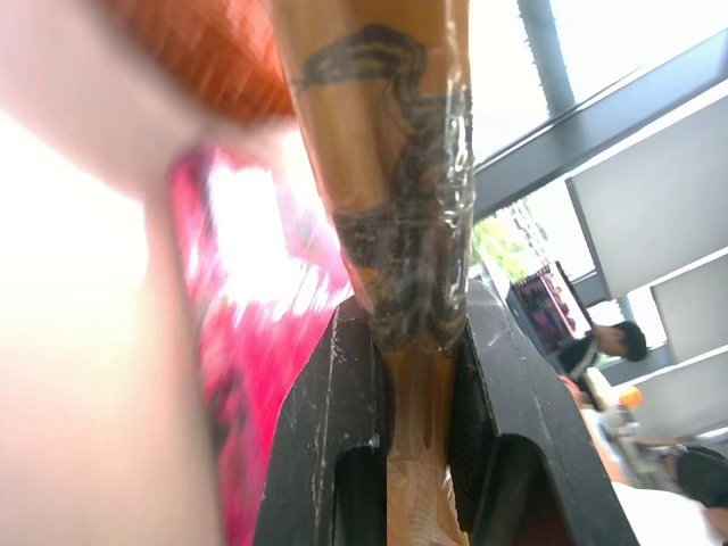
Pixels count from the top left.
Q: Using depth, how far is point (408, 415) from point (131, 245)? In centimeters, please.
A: 14.6 cm.
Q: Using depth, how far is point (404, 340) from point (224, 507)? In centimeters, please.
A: 12.8 cm.
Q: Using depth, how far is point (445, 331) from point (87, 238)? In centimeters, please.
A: 14.7 cm.
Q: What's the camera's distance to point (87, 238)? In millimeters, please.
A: 158 mm.
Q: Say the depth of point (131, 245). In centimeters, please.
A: 17.2 cm.
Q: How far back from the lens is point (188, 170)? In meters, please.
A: 0.203 m.
